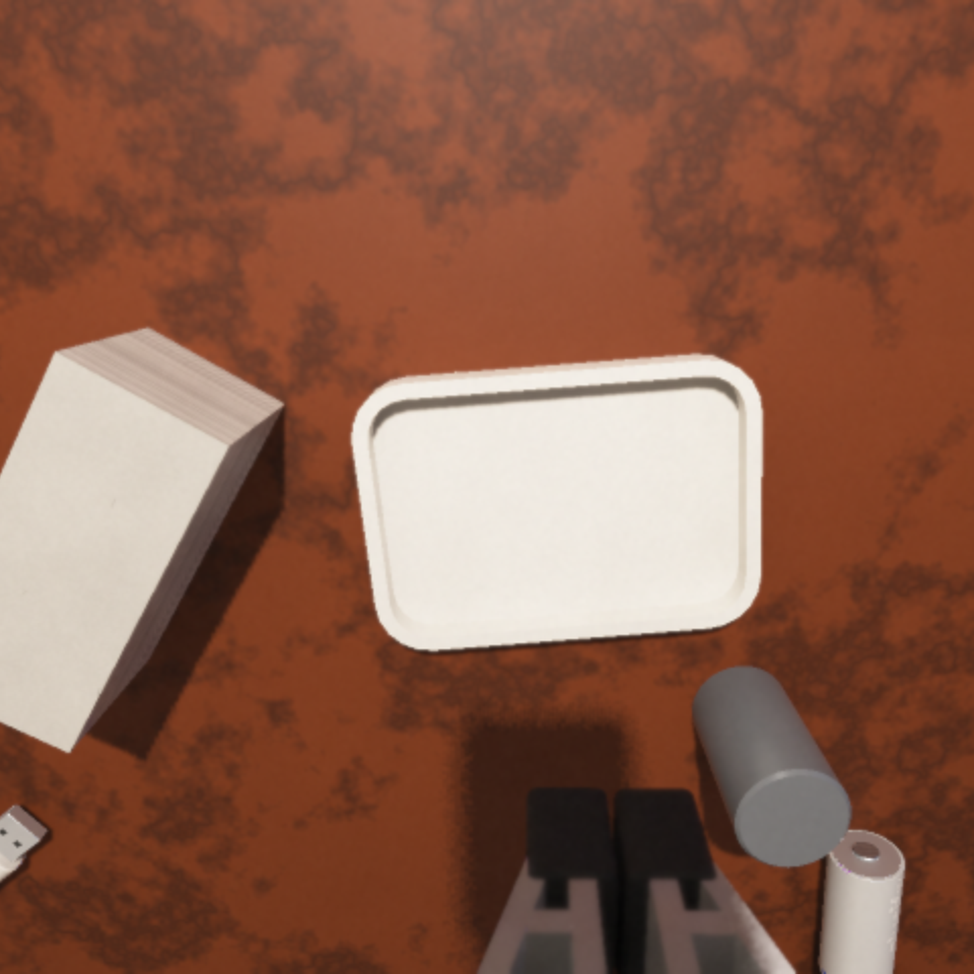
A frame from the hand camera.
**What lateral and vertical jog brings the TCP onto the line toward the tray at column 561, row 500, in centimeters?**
0.2 centimetres left, 1.2 centimetres up.

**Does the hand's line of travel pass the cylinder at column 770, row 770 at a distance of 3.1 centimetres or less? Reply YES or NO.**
NO.

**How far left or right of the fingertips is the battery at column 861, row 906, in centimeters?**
8.4 centimetres right.

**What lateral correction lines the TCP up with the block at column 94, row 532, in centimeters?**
10.1 centimetres left.

